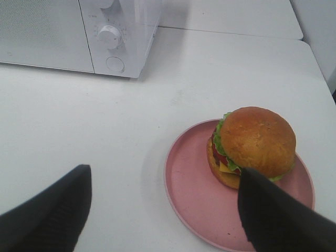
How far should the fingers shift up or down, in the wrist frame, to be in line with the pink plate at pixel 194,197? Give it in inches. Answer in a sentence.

That's 6.5 in down, gripper frame.

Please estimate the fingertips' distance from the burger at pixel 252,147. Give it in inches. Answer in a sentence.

It measures 8.5 in.

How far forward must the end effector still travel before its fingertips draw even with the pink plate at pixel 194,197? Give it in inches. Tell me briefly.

7.9 in.

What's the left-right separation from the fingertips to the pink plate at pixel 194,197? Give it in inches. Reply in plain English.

Roughly 1.6 in to the right for the pink plate at pixel 194,197.

